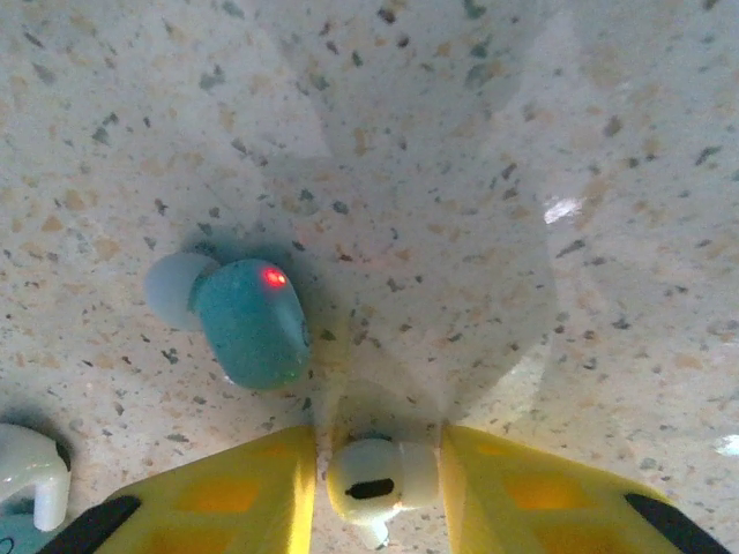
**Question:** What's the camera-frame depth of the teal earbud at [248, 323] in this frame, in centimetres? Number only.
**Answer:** 6.4

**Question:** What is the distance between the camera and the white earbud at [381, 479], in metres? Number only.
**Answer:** 0.082

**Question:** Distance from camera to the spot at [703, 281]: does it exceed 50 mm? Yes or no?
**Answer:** Yes.

